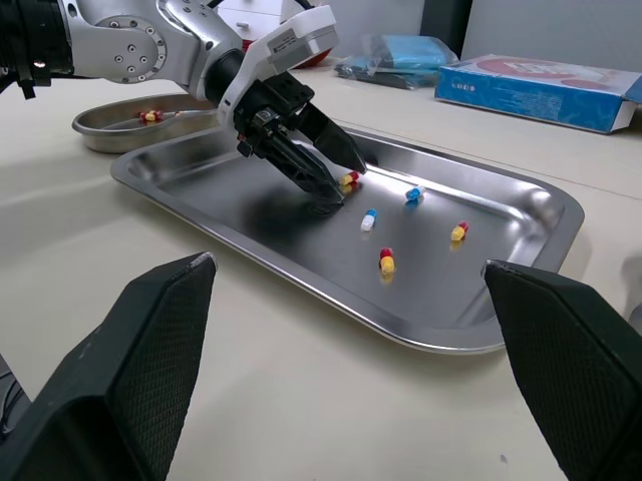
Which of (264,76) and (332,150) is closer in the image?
(264,76)

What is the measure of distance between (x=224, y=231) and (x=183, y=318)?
0.157m

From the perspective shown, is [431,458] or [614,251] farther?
[614,251]

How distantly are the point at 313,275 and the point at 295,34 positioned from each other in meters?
0.160

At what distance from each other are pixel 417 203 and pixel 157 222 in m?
0.194

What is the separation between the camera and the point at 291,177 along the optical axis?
304 millimetres

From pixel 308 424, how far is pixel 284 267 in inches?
3.14

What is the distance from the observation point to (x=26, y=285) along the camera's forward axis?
21.7cm

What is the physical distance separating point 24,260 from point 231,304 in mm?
138

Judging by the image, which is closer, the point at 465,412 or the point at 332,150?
the point at 465,412

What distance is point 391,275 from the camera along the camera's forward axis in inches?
9.21

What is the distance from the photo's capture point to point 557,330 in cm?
7.2

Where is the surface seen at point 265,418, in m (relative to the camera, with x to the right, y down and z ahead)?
(-0.022, 0.069, 0.152)

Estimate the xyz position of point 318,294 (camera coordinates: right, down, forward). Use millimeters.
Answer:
(-2, 25, 188)

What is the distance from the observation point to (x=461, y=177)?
0.323 metres

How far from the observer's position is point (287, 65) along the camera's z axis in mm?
273

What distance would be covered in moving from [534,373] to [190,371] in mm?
71

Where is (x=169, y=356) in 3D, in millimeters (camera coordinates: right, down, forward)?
(-28, 21, 71)

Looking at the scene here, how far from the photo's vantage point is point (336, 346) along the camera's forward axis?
183 millimetres

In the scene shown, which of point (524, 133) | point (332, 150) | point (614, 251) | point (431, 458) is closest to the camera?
point (431, 458)

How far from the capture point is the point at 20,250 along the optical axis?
245 mm

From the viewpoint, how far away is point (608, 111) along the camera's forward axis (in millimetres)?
466

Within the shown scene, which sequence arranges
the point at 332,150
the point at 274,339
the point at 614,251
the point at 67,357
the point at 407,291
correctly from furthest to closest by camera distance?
the point at 332,150
the point at 614,251
the point at 407,291
the point at 274,339
the point at 67,357
